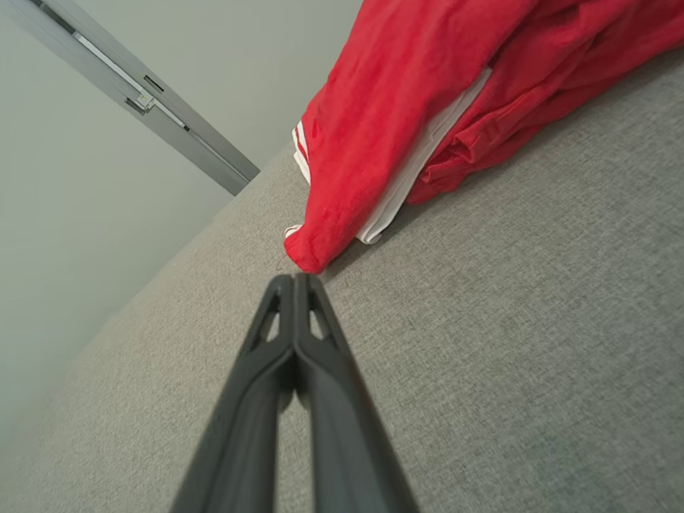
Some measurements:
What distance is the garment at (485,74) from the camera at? Approximately 20.0 centimeters.
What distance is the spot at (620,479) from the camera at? Approximately 14.3 centimeters.
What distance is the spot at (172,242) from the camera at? Approximately 77.2 centimeters.
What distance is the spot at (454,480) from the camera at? Approximately 16.6 centimeters.
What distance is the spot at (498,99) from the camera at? Approximately 20.5 centimeters.
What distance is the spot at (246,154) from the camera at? Approximately 73.4 centimeters.
